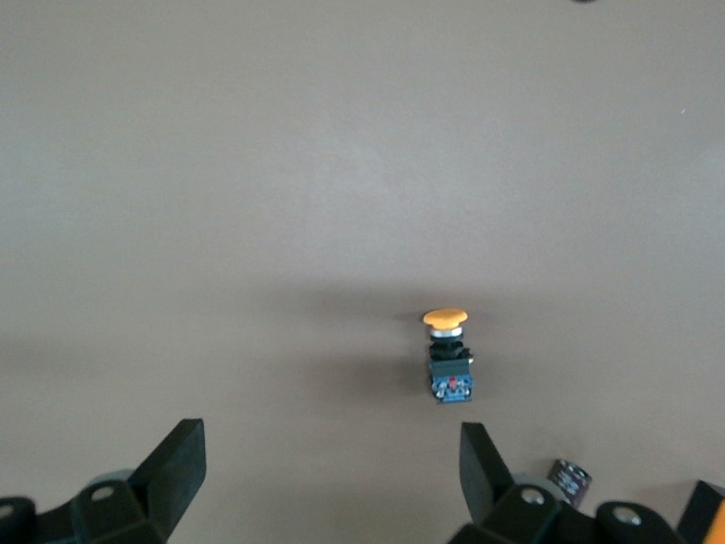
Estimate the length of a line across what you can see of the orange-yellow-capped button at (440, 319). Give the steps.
Physical span: about 3.7 cm
Edge pixels: (423, 319), (465, 319)
Span in pixels = 465 - 423 = 42 px
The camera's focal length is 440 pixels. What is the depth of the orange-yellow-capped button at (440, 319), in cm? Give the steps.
Depth = focal length * physical span / span in pixels = 440 * 3.7 / 42 = 38.8 cm
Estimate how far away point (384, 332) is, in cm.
41.6
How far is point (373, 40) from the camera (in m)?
0.391
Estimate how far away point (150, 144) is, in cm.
41.1
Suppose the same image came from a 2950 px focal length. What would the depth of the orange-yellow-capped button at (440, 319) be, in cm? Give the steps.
Depth = focal length * physical span / span in pixels = 2950 * 3.7 / 42 = 259.9 cm
